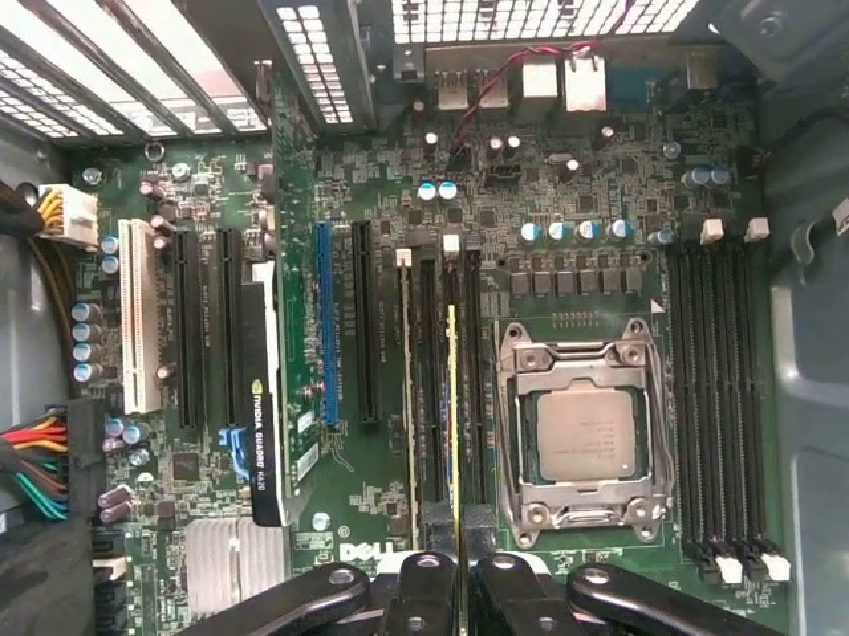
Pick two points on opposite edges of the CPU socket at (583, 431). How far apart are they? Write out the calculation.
Actual size ≈ 8.3 cm
Opposite edges: (579, 342), (588, 526)
Apparent size = √((588 − 579)² + (526 − 342)²) = 184 px
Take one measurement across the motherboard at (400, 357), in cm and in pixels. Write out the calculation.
Actual size ≈ 31.6 cm
Opposite edges: (79, 360), (771, 354)
Apparent size = √((771 − 79)² + (360 − 354)²) = 692 px
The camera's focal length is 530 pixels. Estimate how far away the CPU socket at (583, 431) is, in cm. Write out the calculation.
Distance from the camera = focal length × actual size / apparent size = 530 × 8.3 / 184 = 23.9 cm
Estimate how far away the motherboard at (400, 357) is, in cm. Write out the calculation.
Distance from the camera = focal length × actual size / apparent size = 530 × 31.6 / 692 = 24.2 cm
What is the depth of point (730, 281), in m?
0.242
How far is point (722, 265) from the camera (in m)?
0.239
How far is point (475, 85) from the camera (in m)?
0.230
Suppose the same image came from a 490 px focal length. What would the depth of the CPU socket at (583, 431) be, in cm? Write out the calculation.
Distance from the camera = focal length × actual size / apparent size = 490 × 8.3 / 184 = 22.1 cm
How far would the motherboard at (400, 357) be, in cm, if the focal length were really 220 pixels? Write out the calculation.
Distance from the camera = focal length × actual size / apparent size = 220 × 31.6 / 692 = 10.0 cm
